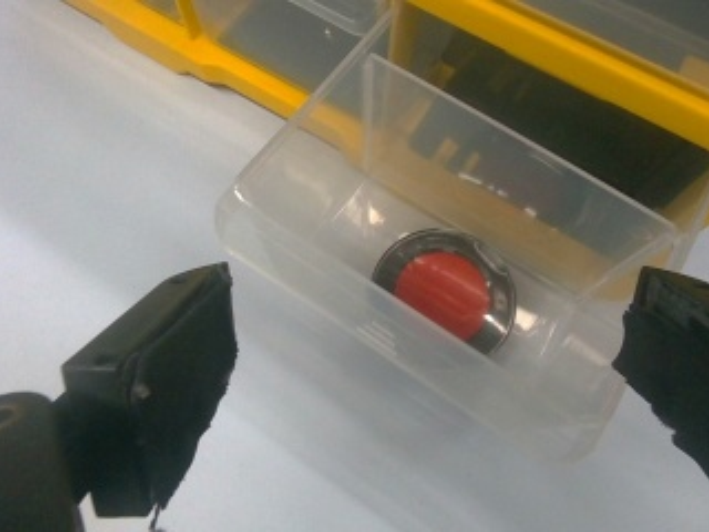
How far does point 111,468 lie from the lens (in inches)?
2.64

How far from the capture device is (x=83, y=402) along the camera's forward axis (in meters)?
0.06

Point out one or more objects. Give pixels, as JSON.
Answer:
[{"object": "clear drawer", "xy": [355, 176]}, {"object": "dark ring", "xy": [446, 291]}]

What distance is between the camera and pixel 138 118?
27.4 centimetres

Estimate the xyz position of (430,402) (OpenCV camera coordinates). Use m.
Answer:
(0.035, 0.062, 0.216)

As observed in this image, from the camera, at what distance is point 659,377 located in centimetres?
8.2

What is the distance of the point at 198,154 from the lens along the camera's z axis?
0.871ft

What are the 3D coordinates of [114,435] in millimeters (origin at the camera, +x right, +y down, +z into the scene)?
(-32, 22, 65)

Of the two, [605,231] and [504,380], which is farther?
[605,231]

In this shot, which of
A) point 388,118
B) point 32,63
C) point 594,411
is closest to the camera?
point 594,411

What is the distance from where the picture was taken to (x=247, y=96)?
0.28 m

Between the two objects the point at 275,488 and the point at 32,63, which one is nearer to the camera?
the point at 275,488

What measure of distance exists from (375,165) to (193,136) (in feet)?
0.36

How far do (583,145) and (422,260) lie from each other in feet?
0.26

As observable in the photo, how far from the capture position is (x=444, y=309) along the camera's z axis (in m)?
0.20

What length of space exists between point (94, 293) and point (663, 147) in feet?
0.81

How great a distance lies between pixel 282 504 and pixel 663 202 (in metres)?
0.19

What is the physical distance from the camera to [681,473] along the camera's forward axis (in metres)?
0.20
